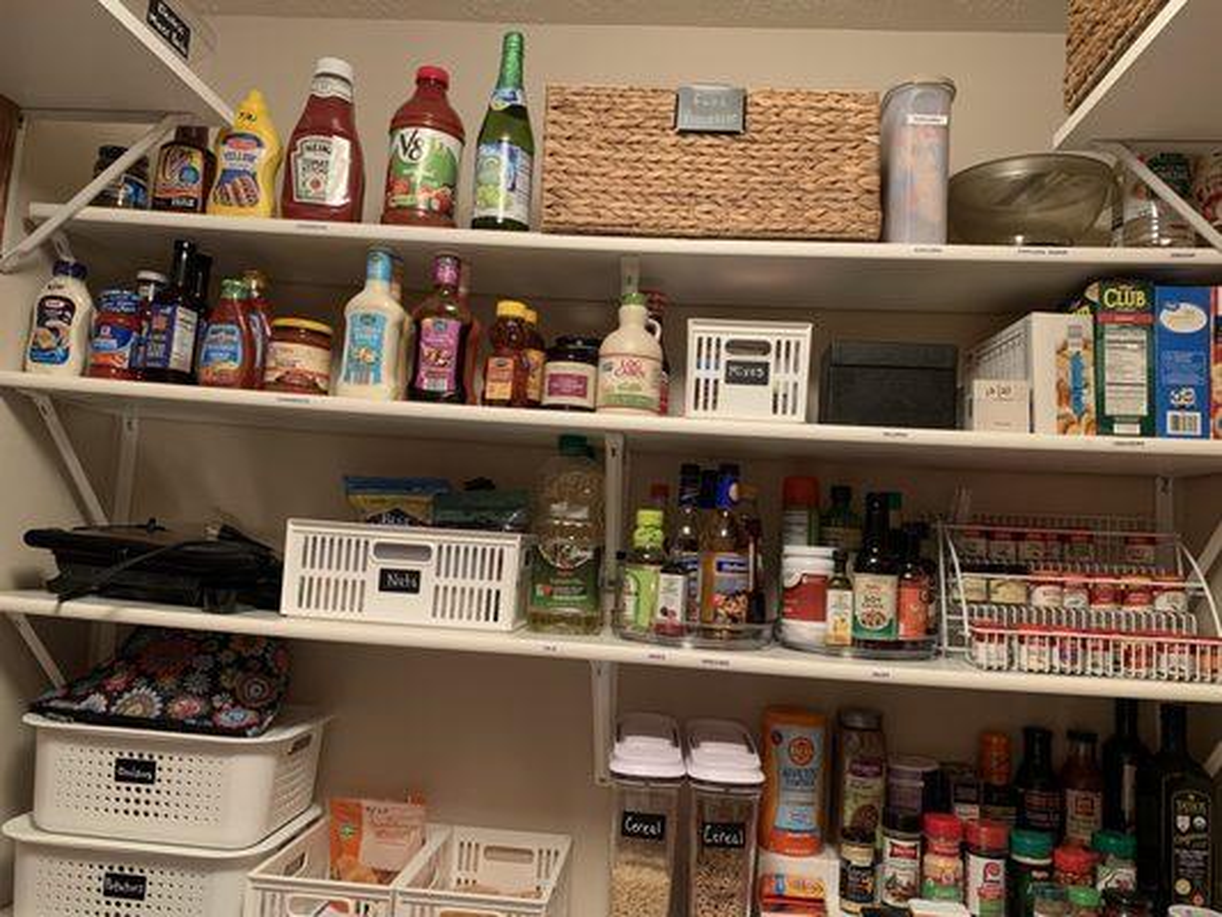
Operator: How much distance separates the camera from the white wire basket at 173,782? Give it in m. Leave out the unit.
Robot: 1.51
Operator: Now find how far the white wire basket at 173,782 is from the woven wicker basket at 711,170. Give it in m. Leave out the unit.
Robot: 1.15
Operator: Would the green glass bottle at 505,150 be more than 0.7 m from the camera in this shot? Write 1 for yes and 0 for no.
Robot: 1
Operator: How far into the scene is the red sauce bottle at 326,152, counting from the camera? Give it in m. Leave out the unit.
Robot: 1.55
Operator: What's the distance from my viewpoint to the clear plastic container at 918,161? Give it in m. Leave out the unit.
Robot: 1.49
